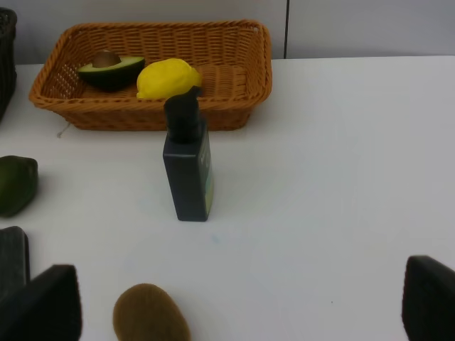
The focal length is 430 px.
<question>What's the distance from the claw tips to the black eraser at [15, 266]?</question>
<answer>Distance from the fingertips to the black eraser at [15, 266]: 0.36 metres.</answer>
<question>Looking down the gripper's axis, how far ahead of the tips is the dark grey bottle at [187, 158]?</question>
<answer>The axial distance from the jaws to the dark grey bottle at [187, 158] is 0.26 metres.</answer>
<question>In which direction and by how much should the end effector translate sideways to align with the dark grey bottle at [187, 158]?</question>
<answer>The left/right gap between the gripper fingers and the dark grey bottle at [187, 158] measures 0.04 metres left.</answer>
